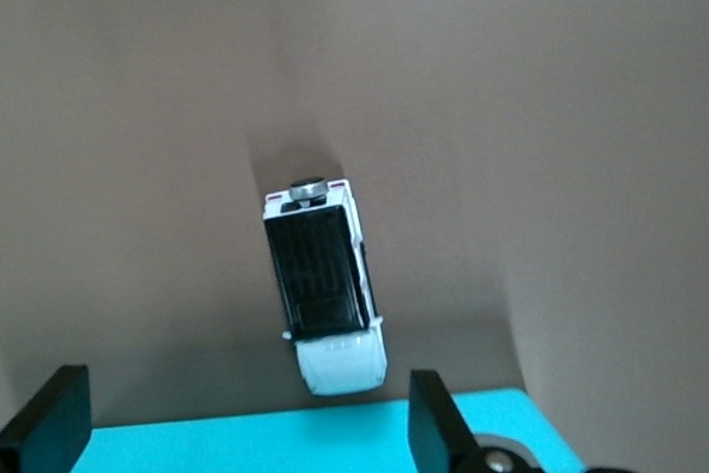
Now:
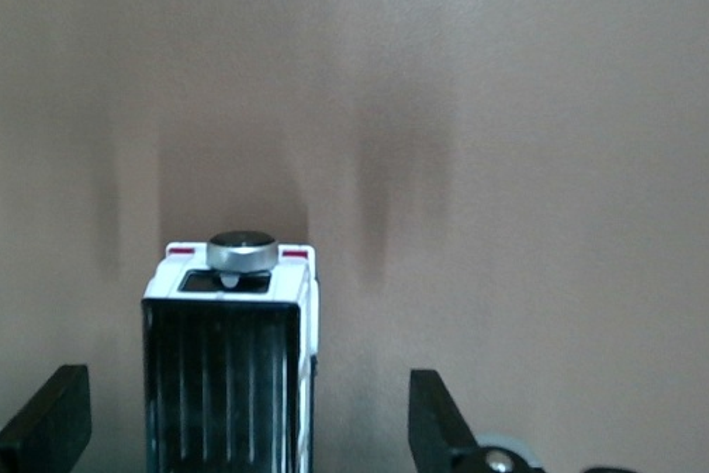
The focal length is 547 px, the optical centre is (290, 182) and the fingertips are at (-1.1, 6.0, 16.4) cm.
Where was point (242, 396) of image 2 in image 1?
[325, 258]
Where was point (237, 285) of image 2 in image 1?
[309, 205]
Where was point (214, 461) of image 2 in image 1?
[318, 294]
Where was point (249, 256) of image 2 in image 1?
[312, 189]
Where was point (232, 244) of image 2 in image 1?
[302, 184]
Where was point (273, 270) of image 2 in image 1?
[327, 194]
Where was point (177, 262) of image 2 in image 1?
[275, 202]
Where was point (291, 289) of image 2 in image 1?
[338, 199]
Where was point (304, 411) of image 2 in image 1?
[360, 267]
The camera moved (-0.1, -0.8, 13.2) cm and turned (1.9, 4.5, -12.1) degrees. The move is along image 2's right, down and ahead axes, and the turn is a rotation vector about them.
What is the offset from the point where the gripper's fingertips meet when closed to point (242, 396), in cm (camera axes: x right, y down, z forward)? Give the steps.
Same point in image 1: (325, 258)
Lens distortion: small
Corrected for the turn = (325, 258) rotated by (-1.9, -4.5, 12.1) degrees = (264, 278)
Parallax in y = 278 - 396 = -118 px
Pixels from centre = 278 - 182 = 96 px
Depth = (focal length × move down - pixels from centre × move ahead) / parallax = (547 × (-0.8) - 96 × 13.2) / (-118) = (-437.6 - 1267.2) / (-118) = -1704.8 / (-118) = 14.4 cm
Right of the camera = (x - centre x) × depth / focal length = (242 - 290) × 14.4 / 547 = -1.3 cm
Down from the camera = (y - centre y) × depth / focal length = (396 - 182) × 14.4 / 547 = 5.6 cm
Offset = (right, down, depth) - fingertips = (-1.3, 5.6, 14.4) - (-1.1, 6.0, 16.4) = (-0.2, -0.4, -2.0) cm
If I closed now, would that point be between the fingertips? yes
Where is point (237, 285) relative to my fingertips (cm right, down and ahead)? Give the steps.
Same point in image 1: (309, 205)
Lens distortion: small
Corrected for the turn = (309, 205) rotated by (-1.9, -4.5, 12.1) degrees = (259, 222)
Parallax in y = 222 - 285 = -63 px
Pixels from centre = 222 - 182 = 40 px
Depth = (focal length × move down - pixels from centre × move ahead) / parallax = (547 × (-0.8) - 40 × 13.2) / (-63) = (-437.6 - 528) / (-63) = -965.6 / (-63) = 15.3 cm
Right of the camera = (x - centre x) × depth / focal length = (237 - 290) × 15.3 / 547 = -1.5 cm
Down from the camera = (y - centre y) × depth / focal length = (285 - 182) × 15.3 / 547 = 2.9 cm
Offset = (right, down, depth) - fingertips = (-1.5, 2.9, 15.3) - (-1.1, 6.0, 16.4) = (-0.4, -3.1, -1.1) cm
If I closed now, would that point be between the fingertips? no
